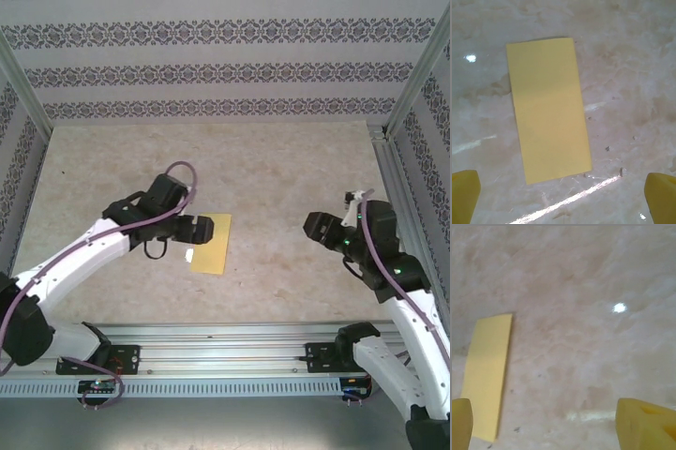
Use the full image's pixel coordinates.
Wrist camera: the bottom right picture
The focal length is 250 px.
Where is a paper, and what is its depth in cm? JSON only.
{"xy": [487, 374], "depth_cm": 39.5}
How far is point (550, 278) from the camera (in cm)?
38.8
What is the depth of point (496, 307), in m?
0.430
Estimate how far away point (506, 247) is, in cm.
46.3
